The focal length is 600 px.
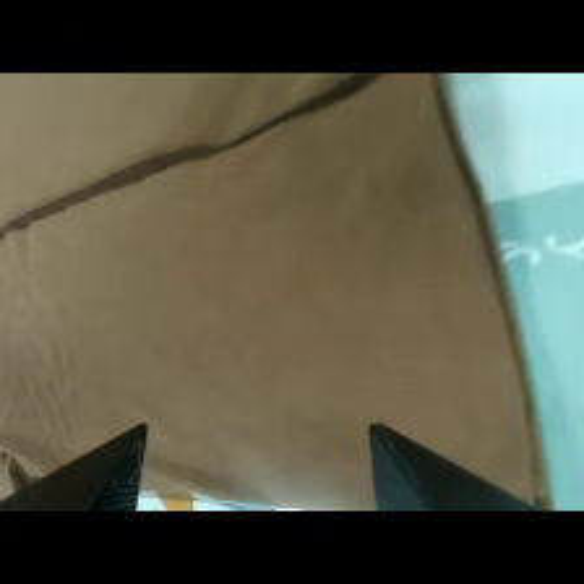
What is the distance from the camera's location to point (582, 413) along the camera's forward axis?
0.674 ft

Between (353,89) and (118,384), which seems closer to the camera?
(353,89)

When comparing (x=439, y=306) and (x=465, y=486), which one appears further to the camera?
(x=439, y=306)

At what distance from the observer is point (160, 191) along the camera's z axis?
31.4cm

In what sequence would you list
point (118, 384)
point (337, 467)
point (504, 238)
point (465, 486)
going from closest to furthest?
point (465, 486)
point (504, 238)
point (337, 467)
point (118, 384)

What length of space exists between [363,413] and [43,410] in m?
0.312

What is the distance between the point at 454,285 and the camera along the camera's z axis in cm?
22.2

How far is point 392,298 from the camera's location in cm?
24.0

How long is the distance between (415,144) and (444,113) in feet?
0.047

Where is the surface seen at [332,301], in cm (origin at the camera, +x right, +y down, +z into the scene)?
(3.4, -1.0, 26.1)

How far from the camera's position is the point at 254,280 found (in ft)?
0.946

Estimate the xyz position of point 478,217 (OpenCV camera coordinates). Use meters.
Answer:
(0.078, -0.037, 0.208)

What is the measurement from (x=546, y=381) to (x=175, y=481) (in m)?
0.246

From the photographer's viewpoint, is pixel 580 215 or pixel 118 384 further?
pixel 118 384

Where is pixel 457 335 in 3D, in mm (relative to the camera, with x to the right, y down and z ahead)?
(77, 4, 226)

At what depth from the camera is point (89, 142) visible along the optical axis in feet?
1.117

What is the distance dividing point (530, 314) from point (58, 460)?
403 millimetres

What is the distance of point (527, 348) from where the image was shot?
211 millimetres

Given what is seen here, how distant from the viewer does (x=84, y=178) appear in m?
0.355

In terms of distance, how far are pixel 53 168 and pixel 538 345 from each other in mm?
296

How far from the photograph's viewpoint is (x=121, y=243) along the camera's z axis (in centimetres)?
35.0

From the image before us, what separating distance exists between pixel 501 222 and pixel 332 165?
0.233 ft

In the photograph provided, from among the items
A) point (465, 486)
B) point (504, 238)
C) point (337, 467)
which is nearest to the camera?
point (465, 486)
